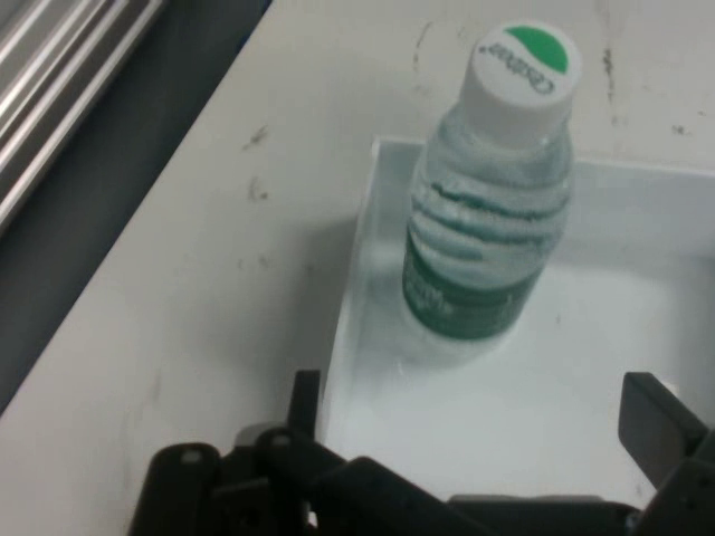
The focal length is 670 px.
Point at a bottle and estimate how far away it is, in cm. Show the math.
Position in the image: (489, 194)
Edges: (416, 166), (570, 193)
Apparent size = √((570 - 416)² + (193 - 166)²) = 156 px
Actual size ≈ 6.1 cm
Depth = focal length · actual size / apparent size = 670 · 6.1 / 156 = 26.2 cm
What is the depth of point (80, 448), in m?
0.343
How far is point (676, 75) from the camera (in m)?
0.432
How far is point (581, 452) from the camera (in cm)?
33.4
